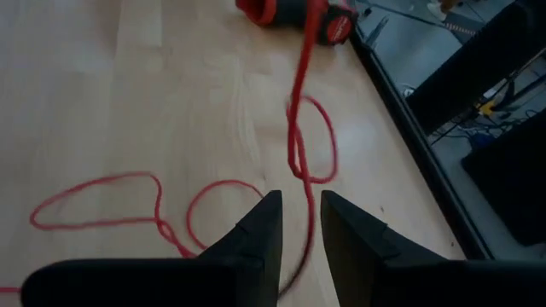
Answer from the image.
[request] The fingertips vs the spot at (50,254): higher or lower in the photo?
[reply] higher
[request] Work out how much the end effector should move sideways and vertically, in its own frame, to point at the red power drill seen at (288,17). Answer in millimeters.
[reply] 7 mm to the right, 100 mm up
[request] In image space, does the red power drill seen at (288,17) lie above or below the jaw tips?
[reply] above
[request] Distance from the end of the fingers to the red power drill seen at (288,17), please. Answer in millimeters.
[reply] 349 mm
